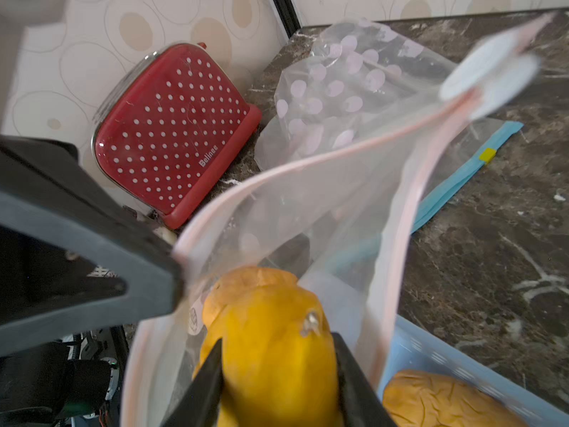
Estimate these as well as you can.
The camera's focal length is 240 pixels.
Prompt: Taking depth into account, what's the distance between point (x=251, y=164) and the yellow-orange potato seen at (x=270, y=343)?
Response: 39.7 cm

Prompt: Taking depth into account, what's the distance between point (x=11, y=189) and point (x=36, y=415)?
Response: 35.3 cm

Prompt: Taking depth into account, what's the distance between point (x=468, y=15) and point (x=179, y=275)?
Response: 55.0 cm

